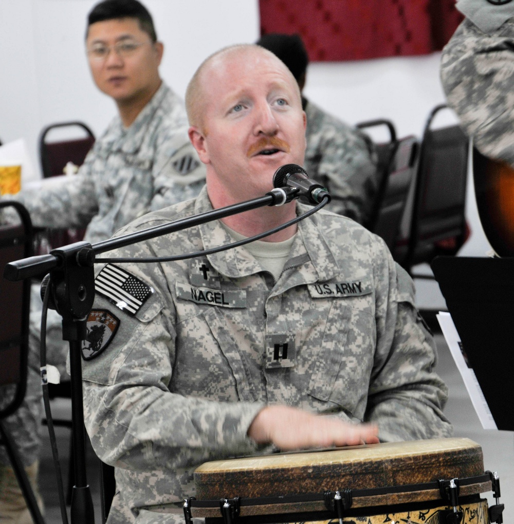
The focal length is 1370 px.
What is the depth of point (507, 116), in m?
2.628
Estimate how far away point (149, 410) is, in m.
2.279
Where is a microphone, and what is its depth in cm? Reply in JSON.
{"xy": [300, 183], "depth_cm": 225.7}
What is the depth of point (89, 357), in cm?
235.7
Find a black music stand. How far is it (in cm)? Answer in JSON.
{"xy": [484, 324], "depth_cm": 235.4}
